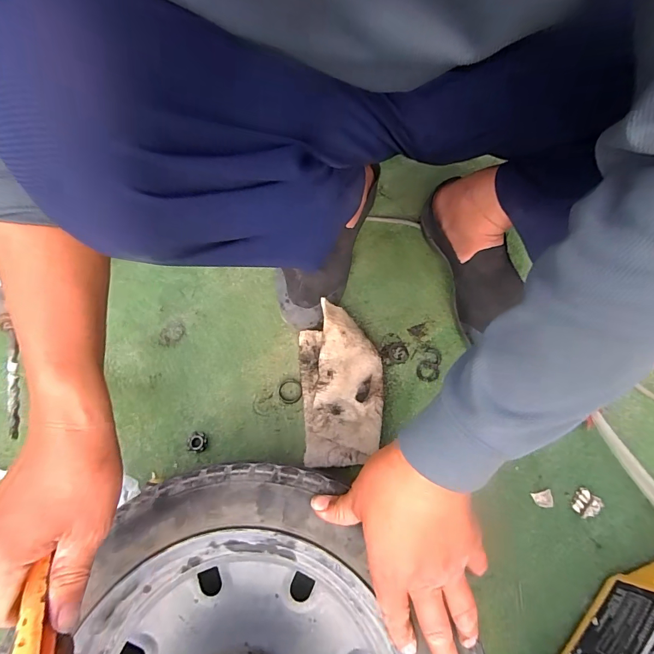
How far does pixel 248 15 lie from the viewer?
0.194m

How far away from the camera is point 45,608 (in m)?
0.255

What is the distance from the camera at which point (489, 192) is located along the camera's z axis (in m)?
0.450

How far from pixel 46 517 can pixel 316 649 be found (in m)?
0.277

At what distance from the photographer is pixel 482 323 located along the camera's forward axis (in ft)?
1.597

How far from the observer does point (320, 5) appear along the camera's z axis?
0.626 ft

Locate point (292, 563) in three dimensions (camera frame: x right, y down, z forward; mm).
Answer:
(-34, 234, 385)

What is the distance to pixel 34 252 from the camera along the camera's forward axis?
0.285 m

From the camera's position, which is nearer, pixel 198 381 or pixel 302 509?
pixel 302 509

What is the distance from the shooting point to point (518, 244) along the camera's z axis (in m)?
0.580

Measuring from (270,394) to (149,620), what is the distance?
26.1 cm

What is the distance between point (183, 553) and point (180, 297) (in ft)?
1.138

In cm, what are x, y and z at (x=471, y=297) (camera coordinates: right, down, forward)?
(18.4, -3.7, 49.4)

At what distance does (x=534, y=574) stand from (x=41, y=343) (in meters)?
0.510

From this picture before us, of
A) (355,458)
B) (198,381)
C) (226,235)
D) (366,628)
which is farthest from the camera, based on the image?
(198,381)

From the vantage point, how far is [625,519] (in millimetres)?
427

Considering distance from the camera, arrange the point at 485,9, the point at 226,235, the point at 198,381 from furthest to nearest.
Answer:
1. the point at 198,381
2. the point at 226,235
3. the point at 485,9

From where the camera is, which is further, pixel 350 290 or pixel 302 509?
pixel 350 290

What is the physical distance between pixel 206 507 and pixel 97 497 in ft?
0.397

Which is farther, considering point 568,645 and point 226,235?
point 568,645

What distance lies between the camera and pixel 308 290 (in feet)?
1.768

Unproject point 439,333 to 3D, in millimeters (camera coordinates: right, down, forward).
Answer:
(155, 9, 539)

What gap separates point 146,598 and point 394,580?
247mm
